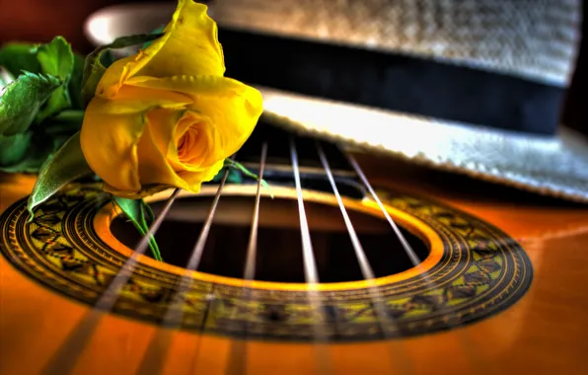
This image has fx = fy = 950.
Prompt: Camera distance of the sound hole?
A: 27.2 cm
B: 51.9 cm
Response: A: 27.2 cm

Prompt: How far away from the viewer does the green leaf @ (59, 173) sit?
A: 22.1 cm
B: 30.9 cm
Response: A: 22.1 cm

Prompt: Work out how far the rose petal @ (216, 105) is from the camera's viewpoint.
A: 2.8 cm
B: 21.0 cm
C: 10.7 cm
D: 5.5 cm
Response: B: 21.0 cm

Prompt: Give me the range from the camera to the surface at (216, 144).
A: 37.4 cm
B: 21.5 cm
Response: B: 21.5 cm

